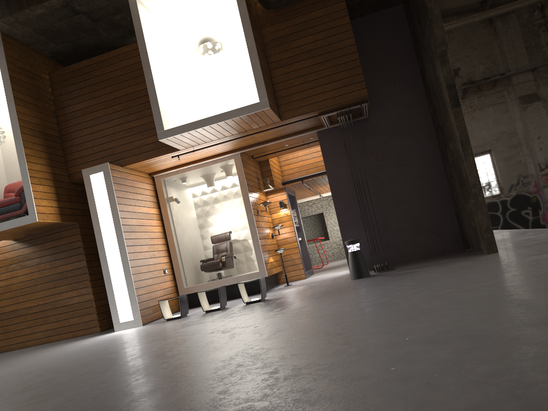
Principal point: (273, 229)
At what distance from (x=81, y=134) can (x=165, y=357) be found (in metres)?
6.51

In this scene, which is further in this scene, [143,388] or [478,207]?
[478,207]

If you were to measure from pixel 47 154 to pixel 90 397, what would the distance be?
6866 mm

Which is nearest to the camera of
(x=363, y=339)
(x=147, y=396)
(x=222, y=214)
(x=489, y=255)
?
(x=147, y=396)

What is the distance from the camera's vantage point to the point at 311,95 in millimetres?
8479

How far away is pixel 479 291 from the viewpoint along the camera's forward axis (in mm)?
4158

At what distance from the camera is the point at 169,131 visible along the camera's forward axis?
26.4 feet

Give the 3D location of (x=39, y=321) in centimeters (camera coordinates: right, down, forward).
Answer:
(-475, 188, 962)

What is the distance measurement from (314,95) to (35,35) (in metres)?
5.38

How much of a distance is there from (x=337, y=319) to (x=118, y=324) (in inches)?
221

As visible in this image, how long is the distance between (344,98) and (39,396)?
6577mm

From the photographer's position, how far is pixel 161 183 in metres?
10.4

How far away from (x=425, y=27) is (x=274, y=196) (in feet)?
17.1

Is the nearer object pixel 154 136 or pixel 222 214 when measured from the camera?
pixel 154 136

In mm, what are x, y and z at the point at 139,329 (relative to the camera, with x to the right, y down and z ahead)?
(-2279, 1704, 8059)

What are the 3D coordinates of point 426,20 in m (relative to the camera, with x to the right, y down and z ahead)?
(2.47, -3.39, 7.69)

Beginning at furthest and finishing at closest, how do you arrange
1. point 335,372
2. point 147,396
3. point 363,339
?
point 363,339 > point 147,396 > point 335,372

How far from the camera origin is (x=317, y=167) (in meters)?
12.9

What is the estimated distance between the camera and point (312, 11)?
850cm

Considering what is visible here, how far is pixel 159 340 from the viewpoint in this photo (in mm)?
5870

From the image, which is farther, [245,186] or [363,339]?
[245,186]

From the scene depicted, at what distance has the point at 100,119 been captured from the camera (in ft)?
30.7

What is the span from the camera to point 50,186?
890 cm
